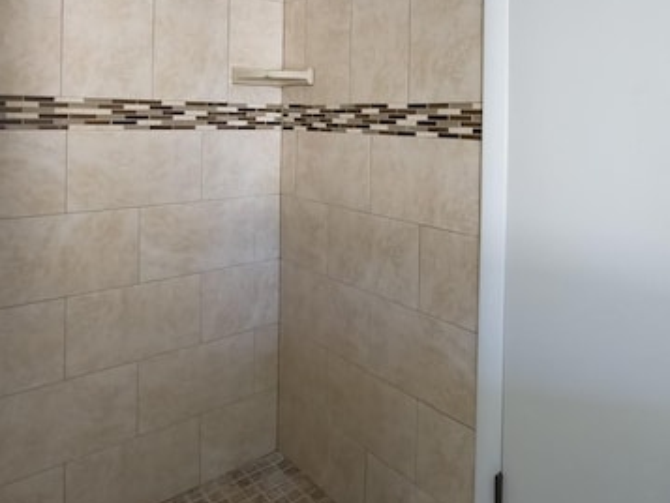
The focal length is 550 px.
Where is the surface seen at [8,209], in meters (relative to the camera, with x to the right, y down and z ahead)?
(-0.90, -0.13, 1.57)

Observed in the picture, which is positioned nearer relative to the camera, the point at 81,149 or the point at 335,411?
the point at 81,149

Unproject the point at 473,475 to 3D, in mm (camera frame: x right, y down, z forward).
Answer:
(365, 571, 1501)

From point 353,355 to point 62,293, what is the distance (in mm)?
909

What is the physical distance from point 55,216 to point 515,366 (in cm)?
134

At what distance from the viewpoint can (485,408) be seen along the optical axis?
1.45m

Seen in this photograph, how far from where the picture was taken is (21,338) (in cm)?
166

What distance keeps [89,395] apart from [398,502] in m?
1.00

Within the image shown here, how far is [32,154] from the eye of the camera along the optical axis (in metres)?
1.58

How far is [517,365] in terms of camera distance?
1382mm

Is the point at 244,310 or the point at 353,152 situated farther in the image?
the point at 244,310

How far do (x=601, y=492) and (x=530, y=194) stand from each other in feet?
2.19

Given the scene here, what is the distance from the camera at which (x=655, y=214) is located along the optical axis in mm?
1069

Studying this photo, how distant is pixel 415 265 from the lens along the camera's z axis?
62.8 inches

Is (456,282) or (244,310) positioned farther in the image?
(244,310)

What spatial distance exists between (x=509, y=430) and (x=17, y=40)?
1667mm

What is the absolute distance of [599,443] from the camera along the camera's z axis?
1.24m

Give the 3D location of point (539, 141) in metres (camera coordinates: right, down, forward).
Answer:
(0.48, -0.26, 1.25)

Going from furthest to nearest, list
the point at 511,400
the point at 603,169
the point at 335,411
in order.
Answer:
1. the point at 335,411
2. the point at 511,400
3. the point at 603,169

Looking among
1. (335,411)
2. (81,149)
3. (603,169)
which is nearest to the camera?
(603,169)

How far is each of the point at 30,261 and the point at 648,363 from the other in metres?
1.60

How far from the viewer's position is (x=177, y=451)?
6.62 ft

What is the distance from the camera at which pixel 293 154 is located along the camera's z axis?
202 cm
